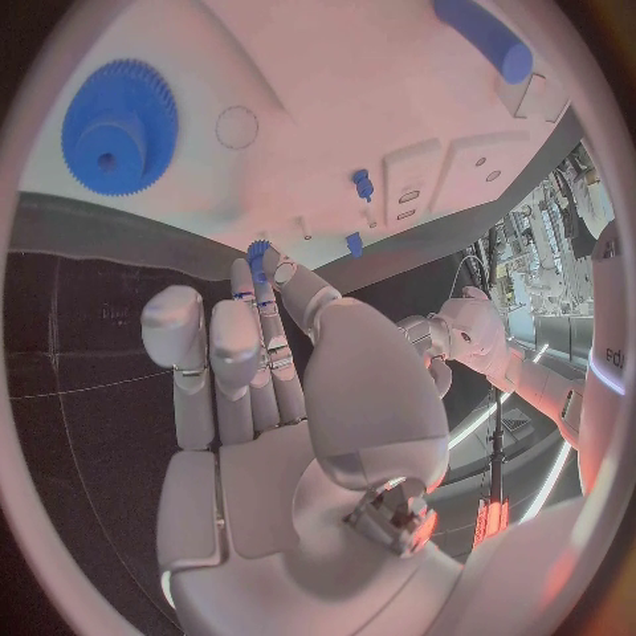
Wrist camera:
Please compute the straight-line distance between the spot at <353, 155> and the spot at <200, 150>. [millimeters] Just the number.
104
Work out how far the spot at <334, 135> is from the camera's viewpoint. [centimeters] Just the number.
9.2
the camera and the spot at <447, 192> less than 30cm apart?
Yes
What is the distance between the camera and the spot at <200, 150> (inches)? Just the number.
2.9
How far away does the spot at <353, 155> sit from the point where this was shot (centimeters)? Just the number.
11.1
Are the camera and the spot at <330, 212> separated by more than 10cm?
Yes
